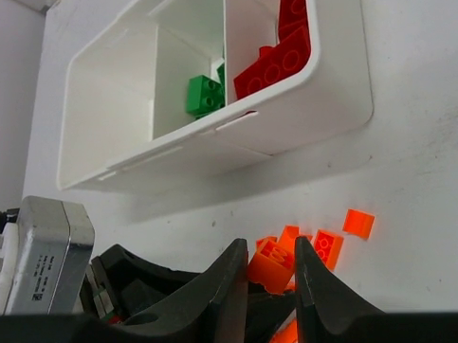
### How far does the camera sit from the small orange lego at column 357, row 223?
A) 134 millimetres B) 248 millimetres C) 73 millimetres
B) 248 millimetres

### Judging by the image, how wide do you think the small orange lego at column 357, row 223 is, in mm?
18 millimetres

